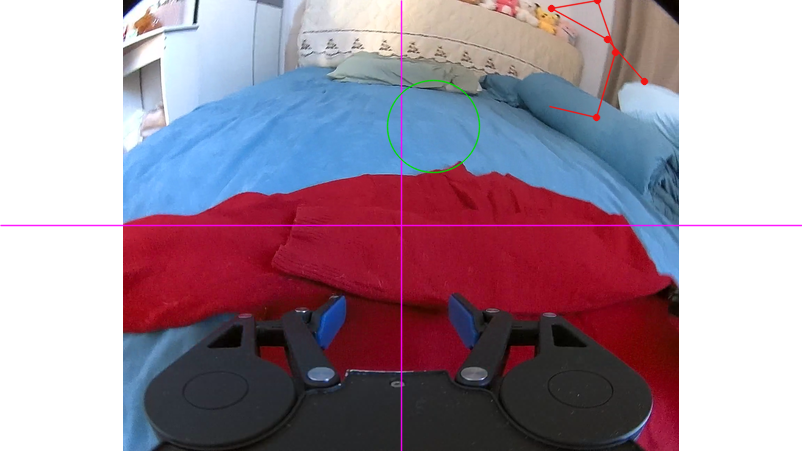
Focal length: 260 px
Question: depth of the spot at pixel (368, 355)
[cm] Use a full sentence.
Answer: The spot at pixel (368, 355) lies at roughly 13.5 centimetres from the camera.

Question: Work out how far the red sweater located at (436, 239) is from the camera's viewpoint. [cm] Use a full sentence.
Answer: Along the camera's viewing axis, the red sweater located at (436, 239) is 20.6 centimetres out.

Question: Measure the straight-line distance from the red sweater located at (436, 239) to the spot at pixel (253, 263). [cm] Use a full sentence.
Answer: Taking depth into account, the red sweater located at (436, 239) and the spot at pixel (253, 263) are 14.1 centimetres apart.

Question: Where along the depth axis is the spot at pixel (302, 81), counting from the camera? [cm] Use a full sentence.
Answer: The spot at pixel (302, 81) sits 80.2 centimetres from the camera.

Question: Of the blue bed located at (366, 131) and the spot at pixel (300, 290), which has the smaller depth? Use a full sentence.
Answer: Of the blue bed located at (366, 131) and the spot at pixel (300, 290), the camera is closer to the spot at pixel (300, 290).

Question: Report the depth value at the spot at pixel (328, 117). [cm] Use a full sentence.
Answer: The estimated depth of the spot at pixel (328, 117) from the camera is 45.7 centimetres.

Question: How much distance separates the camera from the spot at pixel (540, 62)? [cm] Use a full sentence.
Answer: As far as I can tell, the spot at pixel (540, 62) is 111.6 centimetres from the camera.

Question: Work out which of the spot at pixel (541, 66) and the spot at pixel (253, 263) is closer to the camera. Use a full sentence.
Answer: The nearer to the camera, of the spot at pixel (541, 66) and the spot at pixel (253, 263), is the spot at pixel (253, 263).

